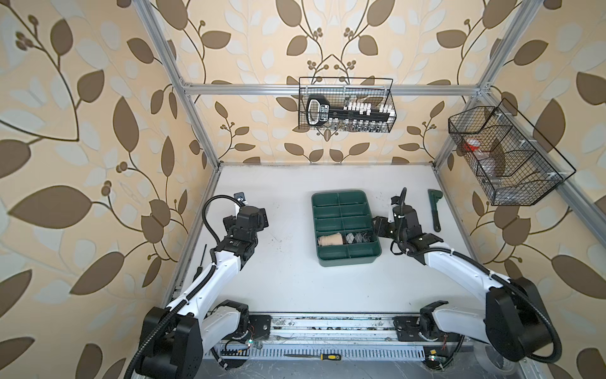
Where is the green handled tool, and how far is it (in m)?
(433, 195), 1.073 m
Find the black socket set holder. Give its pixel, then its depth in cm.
(319, 111), 84.9 cm
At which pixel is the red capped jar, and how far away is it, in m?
(472, 144), 0.821 m
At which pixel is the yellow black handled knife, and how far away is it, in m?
(330, 356), 0.696 m
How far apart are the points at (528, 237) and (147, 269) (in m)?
1.25
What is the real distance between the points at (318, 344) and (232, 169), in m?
0.88
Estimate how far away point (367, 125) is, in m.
0.89
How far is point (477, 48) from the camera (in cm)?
82.8
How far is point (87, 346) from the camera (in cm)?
56.4
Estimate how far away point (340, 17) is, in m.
0.77
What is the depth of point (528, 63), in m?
0.74
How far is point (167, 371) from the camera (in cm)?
39.6
